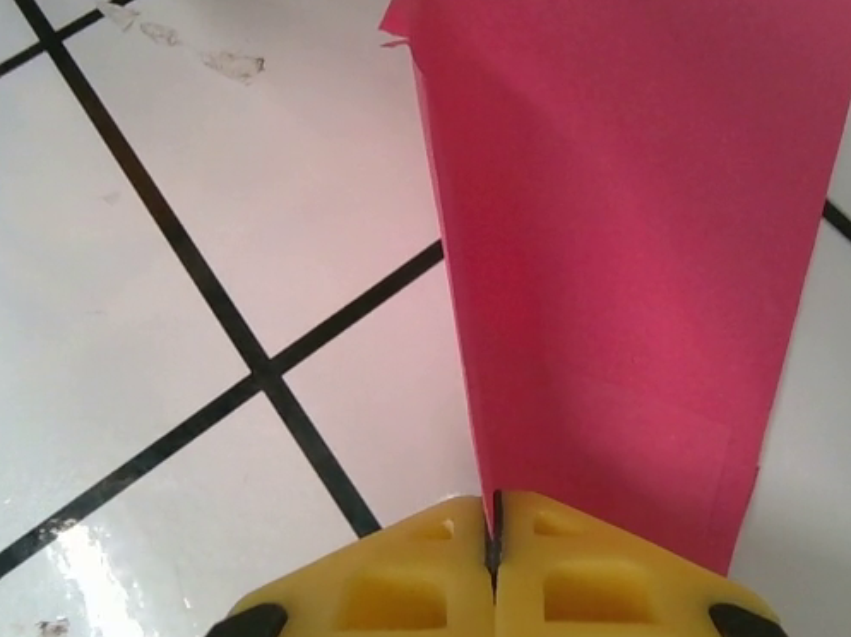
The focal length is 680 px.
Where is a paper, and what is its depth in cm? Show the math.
Position in the image: (636, 95)
Edges: (434, 177), (806, 270)
Size in pixels = √((806 − 434)² + (270 − 177)²) = 383 px
True size ≈ 7.1 cm
Depth = focal length × true size ÷ size in pixels = 680 × 7.1 ÷ 383 = 12.6 cm
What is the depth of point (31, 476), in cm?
11.7
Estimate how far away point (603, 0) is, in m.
0.143
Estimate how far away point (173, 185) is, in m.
0.138
